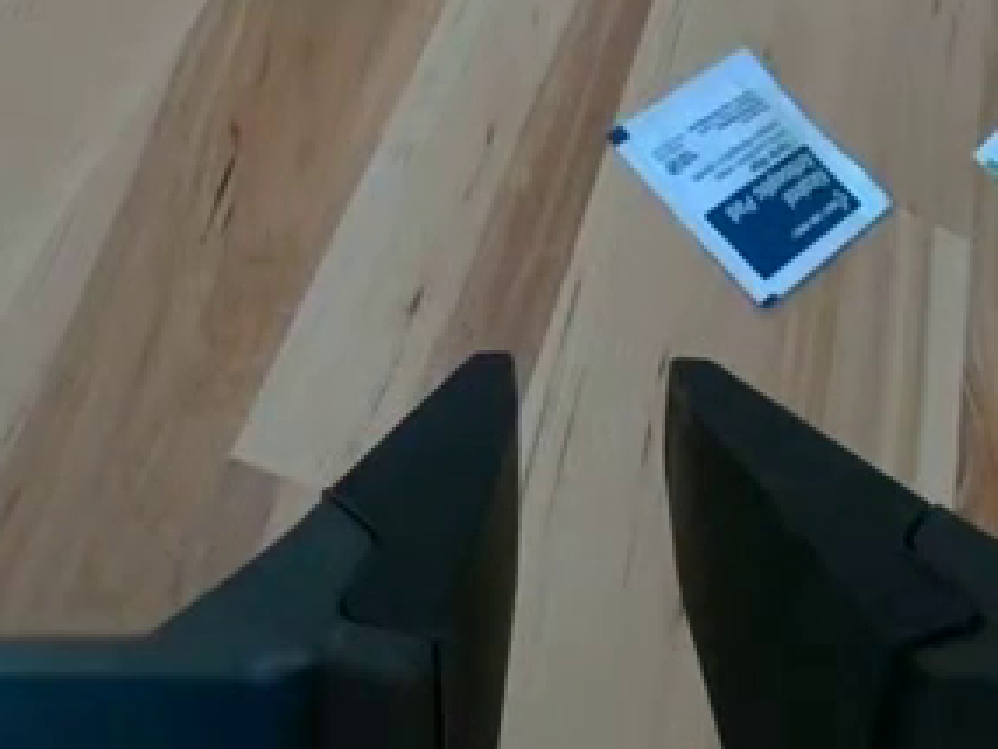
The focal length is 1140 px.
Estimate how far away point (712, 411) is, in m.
0.093
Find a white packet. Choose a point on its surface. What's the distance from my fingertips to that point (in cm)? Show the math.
Where the fingertips would meet: at (613, 418), depth ≈ 11.0 cm
White packet: at (754, 176), depth ≈ 25.1 cm
Forward = object depth - fingertip depth = 25.1 - 11.0 = 14.1 cm
Right of the fingertips ≈ 4.4 cm
Down from the fingertips ≈ -2.9 cm
Total distance = √(forward² + right² + down²) = √(14.1² + 4.4² + (-2.9)²) = 15.1 cm
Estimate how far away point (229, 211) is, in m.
0.210
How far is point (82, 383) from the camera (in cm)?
18.5
